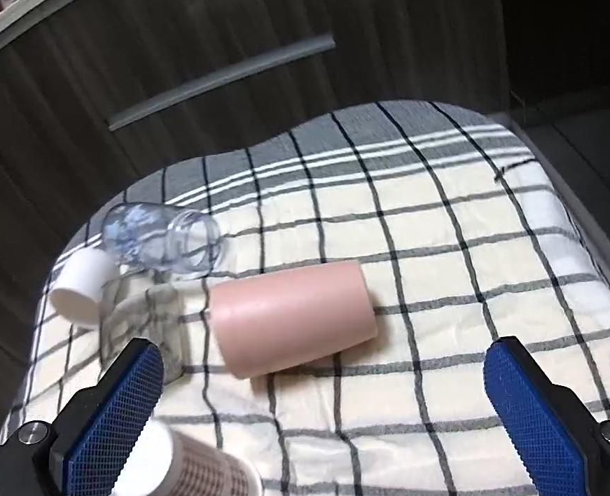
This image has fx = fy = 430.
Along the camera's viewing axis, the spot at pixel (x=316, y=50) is 0.898 m out.
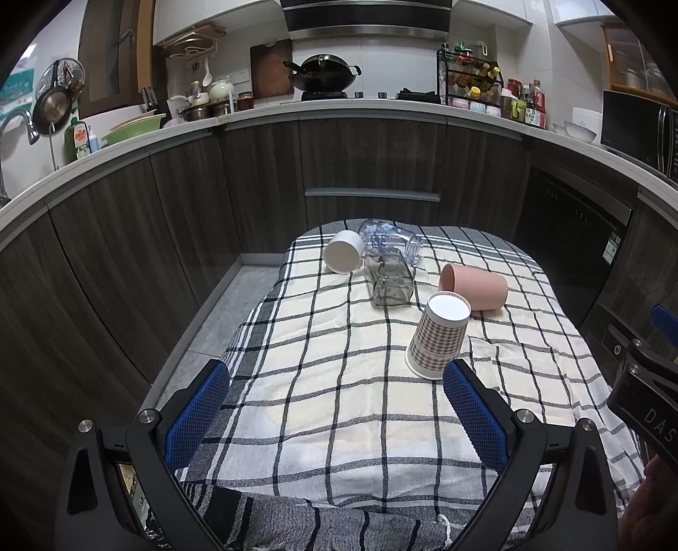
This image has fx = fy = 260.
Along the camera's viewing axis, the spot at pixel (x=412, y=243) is 0.457 m out.
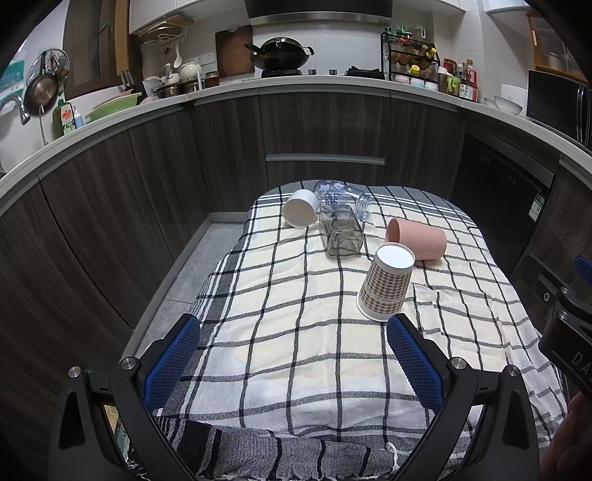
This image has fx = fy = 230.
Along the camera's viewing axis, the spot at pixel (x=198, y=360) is 0.248 m out.
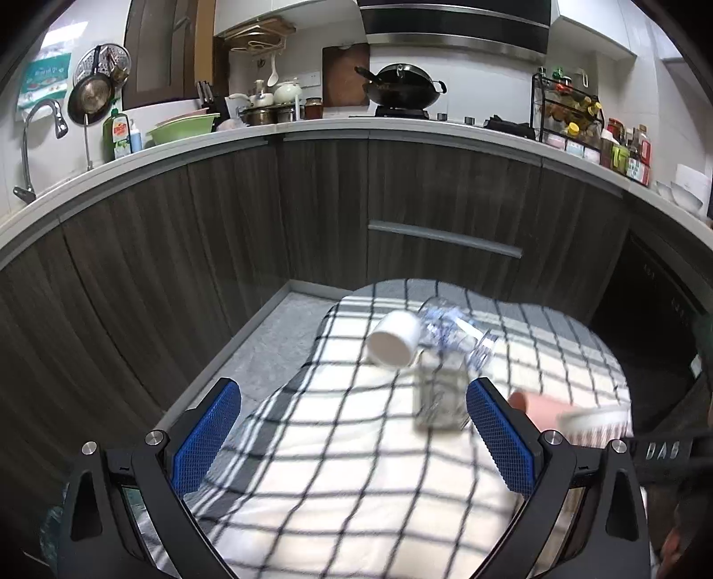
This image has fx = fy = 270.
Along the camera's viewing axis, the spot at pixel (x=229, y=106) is 1.078 m out.
